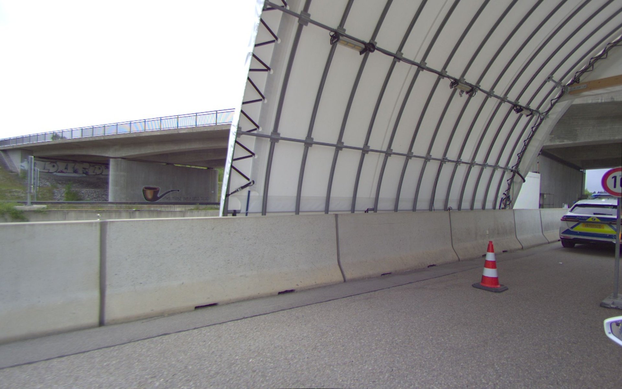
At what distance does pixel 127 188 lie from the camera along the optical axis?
38231 mm

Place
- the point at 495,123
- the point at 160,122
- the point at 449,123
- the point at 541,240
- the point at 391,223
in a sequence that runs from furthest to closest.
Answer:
the point at 160,122 > the point at 541,240 > the point at 495,123 > the point at 449,123 > the point at 391,223

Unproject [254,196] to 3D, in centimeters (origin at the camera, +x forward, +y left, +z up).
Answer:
(558, 103, 1)

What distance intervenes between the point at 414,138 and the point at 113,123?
123 ft

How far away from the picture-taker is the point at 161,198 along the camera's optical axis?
40731mm

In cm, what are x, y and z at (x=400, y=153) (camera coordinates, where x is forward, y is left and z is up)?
(722, -198, 93)

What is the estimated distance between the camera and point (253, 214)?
5660mm

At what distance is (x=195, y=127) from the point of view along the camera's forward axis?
92.6 ft

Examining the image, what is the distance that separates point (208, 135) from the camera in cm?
2969

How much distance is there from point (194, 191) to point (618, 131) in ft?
137

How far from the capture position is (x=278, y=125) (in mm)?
5371

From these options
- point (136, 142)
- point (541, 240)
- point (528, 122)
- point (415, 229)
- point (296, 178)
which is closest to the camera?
point (296, 178)

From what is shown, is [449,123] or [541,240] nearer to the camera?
[449,123]

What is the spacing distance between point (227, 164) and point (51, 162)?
61.8m

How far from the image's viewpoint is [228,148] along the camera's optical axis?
16.0 feet

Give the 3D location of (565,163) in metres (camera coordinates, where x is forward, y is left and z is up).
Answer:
(22.05, -17.40, 2.20)

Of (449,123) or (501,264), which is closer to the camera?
(501,264)

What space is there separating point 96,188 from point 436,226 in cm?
5491

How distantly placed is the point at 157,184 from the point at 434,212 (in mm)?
39959

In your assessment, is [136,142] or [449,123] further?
[136,142]

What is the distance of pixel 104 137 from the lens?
117 ft

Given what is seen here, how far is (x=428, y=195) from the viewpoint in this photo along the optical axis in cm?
847

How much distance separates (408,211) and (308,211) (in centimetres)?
217
